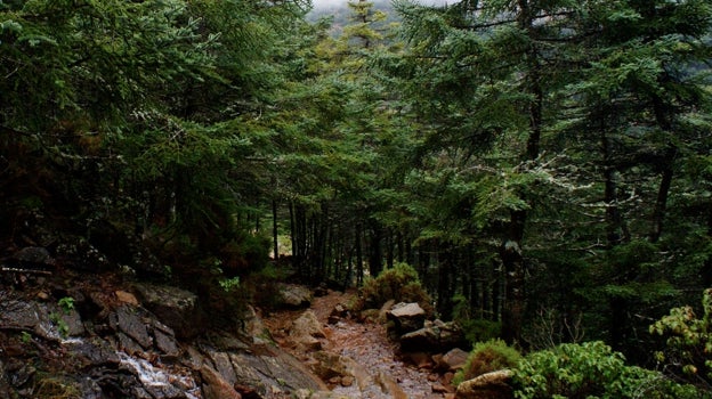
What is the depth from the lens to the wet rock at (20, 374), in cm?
386.7
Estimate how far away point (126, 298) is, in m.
5.891
